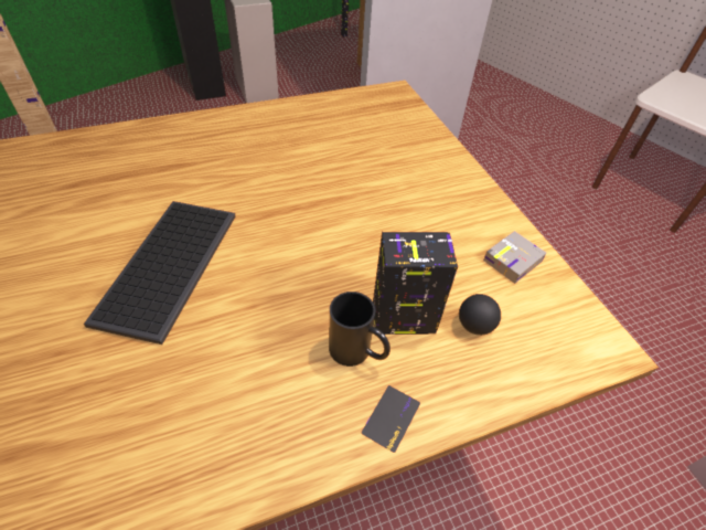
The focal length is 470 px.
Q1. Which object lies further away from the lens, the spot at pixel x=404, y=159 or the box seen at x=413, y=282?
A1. The spot at pixel x=404, y=159.

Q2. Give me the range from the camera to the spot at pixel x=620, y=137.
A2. Approximately 2052 millimeters.

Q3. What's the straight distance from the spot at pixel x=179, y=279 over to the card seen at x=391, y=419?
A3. Approximately 418 millimeters.

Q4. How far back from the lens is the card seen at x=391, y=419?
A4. Approximately 674 millimeters.

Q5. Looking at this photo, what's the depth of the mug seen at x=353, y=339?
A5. Approximately 669 millimeters.

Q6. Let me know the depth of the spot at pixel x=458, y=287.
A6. Approximately 840 millimeters.

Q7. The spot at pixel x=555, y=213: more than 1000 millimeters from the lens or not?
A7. Yes.

